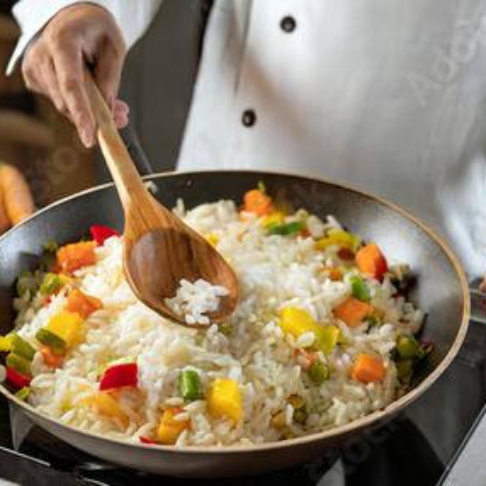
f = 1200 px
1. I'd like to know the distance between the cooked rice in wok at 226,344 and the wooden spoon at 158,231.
0.105 metres
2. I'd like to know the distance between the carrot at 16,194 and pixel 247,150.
0.223 metres
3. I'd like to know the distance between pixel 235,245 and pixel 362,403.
0.178 metres
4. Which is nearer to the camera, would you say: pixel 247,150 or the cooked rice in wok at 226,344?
the cooked rice in wok at 226,344
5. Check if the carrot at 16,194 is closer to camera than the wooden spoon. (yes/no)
no
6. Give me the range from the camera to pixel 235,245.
0.881 metres
